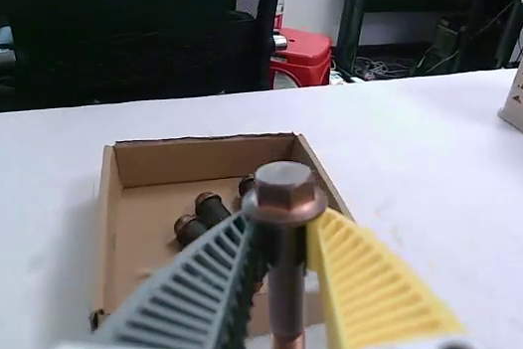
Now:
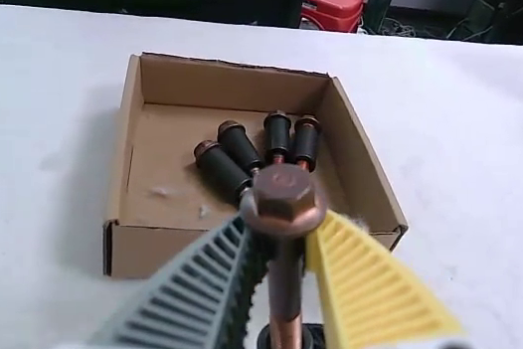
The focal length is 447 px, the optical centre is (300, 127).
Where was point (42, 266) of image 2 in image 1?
out of view
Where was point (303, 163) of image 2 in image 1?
hidden
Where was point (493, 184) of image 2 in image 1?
[464, 211]
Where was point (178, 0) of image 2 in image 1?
[150, 78]
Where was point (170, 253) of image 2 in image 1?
hidden
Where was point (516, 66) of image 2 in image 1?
[475, 91]
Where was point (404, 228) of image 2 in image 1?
hidden
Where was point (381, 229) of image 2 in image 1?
hidden
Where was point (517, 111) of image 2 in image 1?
[480, 136]
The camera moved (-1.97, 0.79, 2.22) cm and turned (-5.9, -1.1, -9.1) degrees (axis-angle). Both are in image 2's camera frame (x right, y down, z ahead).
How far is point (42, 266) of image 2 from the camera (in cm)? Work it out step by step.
In image 1: out of view, so can't triangulate
Depth by eye ≈ 22.4 cm
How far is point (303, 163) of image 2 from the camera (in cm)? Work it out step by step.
In image 1: hidden, so can't triangulate
Depth by eye ≈ 31.1 cm
